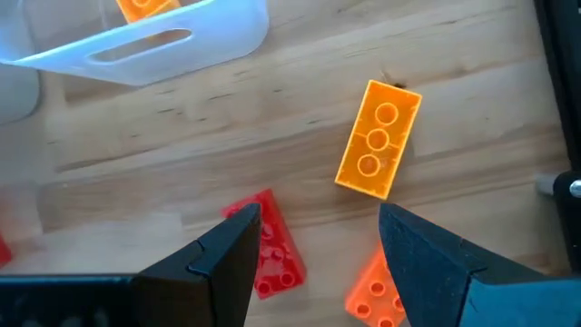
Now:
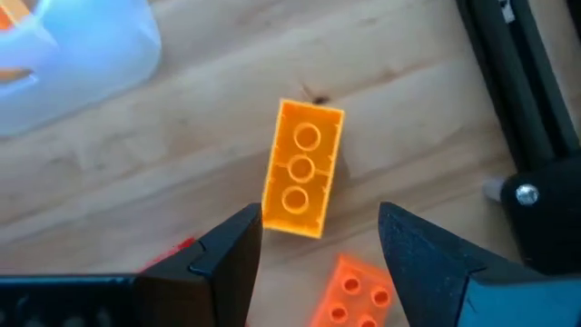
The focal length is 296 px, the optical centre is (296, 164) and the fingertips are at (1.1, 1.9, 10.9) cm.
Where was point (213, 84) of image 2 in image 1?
[306, 62]
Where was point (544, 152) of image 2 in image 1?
out of view
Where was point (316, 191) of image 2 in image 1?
[387, 160]
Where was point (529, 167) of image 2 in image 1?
out of view
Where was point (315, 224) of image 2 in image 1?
[383, 188]
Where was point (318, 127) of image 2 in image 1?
[397, 107]
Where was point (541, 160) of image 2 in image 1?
out of view
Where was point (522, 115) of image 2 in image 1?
out of view
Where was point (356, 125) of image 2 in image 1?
[426, 112]
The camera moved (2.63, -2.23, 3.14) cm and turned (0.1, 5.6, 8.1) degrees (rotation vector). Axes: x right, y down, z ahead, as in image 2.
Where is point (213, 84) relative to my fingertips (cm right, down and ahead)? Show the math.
Match in image 1: (306, 62)
Lens distortion: small
Corrected for the turn = (306, 62) rotated by (-0.1, -5.6, -8.1) degrees = (263, 64)
Shift in x = 263 - 213 = 50 px
Pixels from centre = 263 - 296 = -33 px
Depth = (focal length * move right - pixels from centre * move ahead) / shift = (296 * 2.63 - (-33) * 3.14) / 50 = (778.48 - (-103.62)) / 50 = 882.1 / 50 = 17.6 cm
Right of the camera = (x - centre x) * depth / focal length = (213 - 296) * 17.6 / 296 = -4.9 cm
Down from the camera = (y - centre y) * depth / focal length = (84 - 164) * 17.6 / 296 = -4.8 cm
From the fingertips = (right, down, depth) - fingertips = (-4.9, -4.8, 17.6) - (1.1, 1.9, 10.9) = (-6.0, -6.7, 6.7) cm
Between the fingers? no
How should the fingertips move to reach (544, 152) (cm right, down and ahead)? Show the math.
Match in image 1: out of view, so can't triangulate
Estimated depth: about 14.8 cm
Right of the camera = (x - centre x) * depth / focal length = (544 - 296) * 14.8 / 296 = 12.4 cm
Down from the camera = (y - centre y) * depth / focal length = (152 - 164) * 14.8 / 296 = -0.6 cm
From the fingertips = (right, down, depth) - fingertips = (12.4, -0.6, 14.8) - (1.1, 1.9, 10.9) = (11.3, -2.5, 3.9) cm
Between the fingers? no
